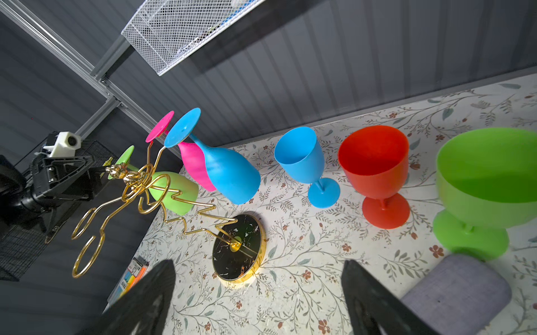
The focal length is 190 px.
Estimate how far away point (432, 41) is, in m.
0.384
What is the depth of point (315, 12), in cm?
40.0
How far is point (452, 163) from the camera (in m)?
0.217
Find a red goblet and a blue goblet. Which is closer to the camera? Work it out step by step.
Red goblet: at (373, 151), depth ≈ 29.6 cm
Blue goblet: at (323, 194), depth ≈ 43.6 cm
Compare the depths: 29.6 < 43.6
Closer: red goblet
